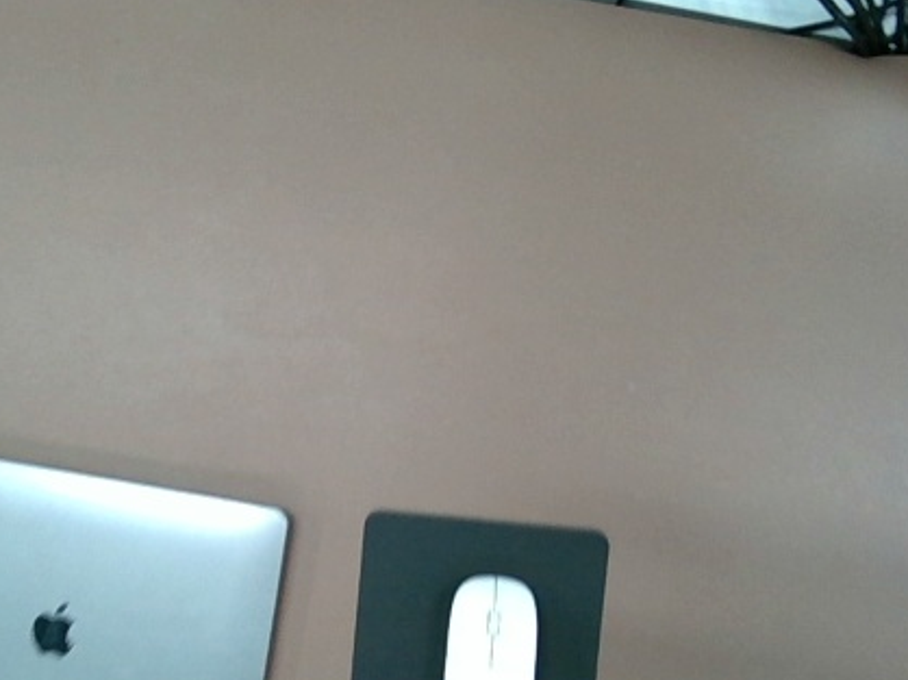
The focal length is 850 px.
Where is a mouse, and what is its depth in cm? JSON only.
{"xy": [492, 646], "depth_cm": 53.8}
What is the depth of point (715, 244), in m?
0.555
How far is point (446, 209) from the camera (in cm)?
56.7
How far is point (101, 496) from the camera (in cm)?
58.0
